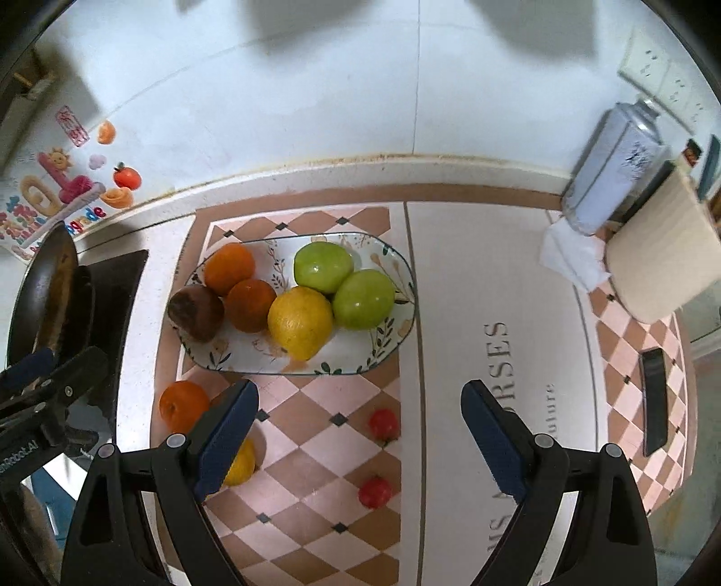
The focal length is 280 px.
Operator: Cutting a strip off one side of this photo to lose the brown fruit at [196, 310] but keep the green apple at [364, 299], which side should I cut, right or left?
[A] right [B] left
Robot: B
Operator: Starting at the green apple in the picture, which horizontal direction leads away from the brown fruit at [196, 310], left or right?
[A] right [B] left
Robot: A
